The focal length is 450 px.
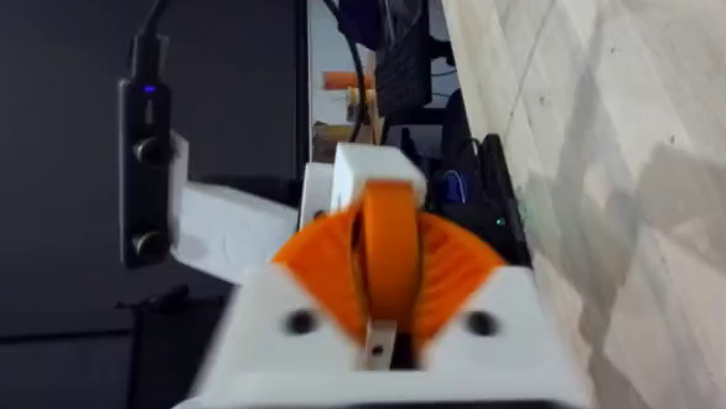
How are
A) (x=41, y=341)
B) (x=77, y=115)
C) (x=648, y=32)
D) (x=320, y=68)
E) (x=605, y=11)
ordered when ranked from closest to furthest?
(x=648, y=32) < (x=605, y=11) < (x=41, y=341) < (x=77, y=115) < (x=320, y=68)

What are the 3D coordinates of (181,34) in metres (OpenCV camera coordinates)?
(-0.799, -0.753, 2.025)

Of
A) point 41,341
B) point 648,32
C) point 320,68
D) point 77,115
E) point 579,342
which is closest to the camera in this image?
point 648,32

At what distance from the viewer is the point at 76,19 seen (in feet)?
6.286

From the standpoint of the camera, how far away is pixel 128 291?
64.19 inches

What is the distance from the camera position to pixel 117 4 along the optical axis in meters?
1.960

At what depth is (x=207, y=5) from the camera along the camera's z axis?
207.4 centimetres

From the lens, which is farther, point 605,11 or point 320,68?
point 320,68

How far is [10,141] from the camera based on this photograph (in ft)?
5.743

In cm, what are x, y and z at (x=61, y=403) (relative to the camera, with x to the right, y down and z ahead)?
(-97.2, 64.3, 150.4)

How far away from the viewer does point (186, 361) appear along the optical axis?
145.0cm

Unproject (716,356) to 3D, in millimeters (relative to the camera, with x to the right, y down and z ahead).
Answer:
(164, 71, 204)

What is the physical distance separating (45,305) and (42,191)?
0.421m

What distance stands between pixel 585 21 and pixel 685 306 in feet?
0.610

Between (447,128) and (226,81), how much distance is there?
0.998 meters

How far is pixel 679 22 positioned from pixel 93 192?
1907mm

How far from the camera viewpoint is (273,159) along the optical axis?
1.952m

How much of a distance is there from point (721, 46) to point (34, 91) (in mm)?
2200

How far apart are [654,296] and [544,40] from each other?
206 mm

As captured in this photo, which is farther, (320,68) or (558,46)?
(320,68)

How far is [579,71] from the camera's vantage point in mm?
301

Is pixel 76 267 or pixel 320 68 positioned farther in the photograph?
pixel 320 68

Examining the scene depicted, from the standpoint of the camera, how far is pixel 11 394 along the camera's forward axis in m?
1.502
